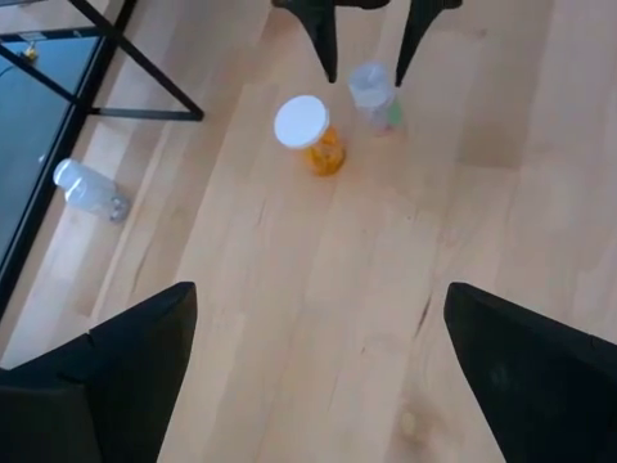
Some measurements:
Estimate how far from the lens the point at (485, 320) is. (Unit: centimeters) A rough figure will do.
I'd estimate 9 cm.
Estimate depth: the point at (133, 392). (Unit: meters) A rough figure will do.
0.07 m.
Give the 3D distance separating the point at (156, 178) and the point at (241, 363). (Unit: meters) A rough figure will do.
I'd say 0.24 m.
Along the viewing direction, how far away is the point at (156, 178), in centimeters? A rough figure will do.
That's 47 cm.
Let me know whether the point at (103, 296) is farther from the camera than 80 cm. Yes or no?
no
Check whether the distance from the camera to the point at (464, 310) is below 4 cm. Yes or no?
no
